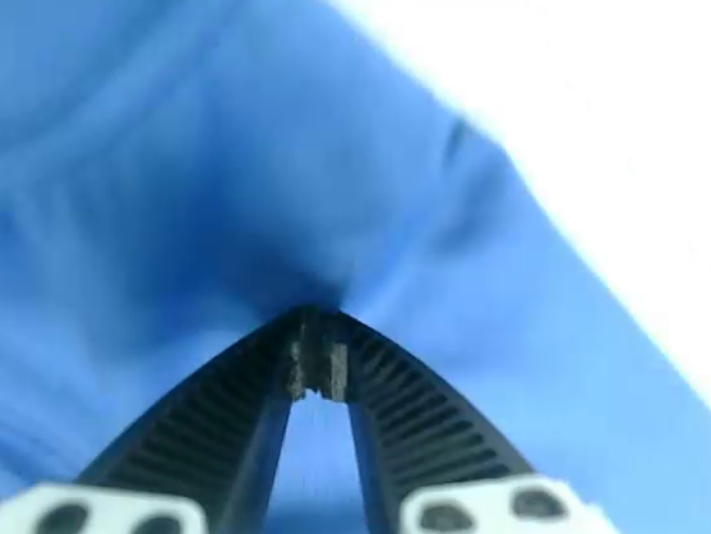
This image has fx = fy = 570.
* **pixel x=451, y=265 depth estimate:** 0.13 m
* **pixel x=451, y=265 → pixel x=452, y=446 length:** 0.05 m
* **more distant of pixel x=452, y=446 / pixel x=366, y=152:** Pixel x=366, y=152
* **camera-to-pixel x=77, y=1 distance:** 0.11 m
